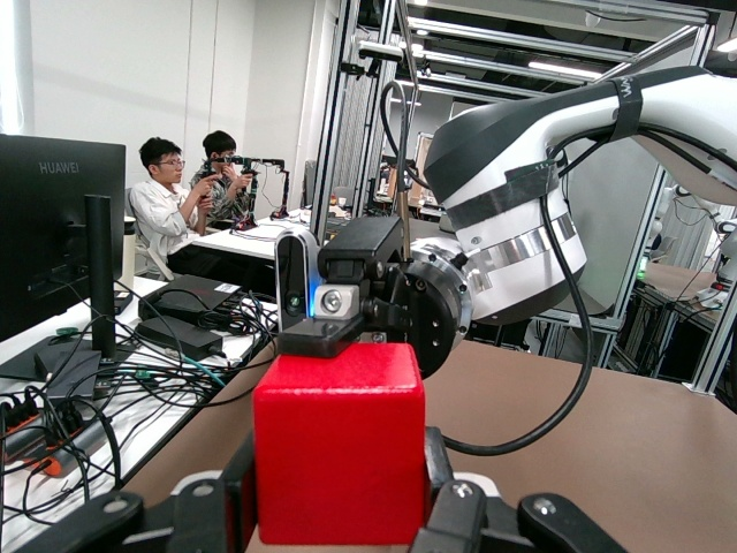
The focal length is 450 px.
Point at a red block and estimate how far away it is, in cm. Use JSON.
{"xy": [339, 423], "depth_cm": 12.7}
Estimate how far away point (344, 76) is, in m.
1.196
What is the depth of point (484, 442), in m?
0.836
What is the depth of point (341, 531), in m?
0.132
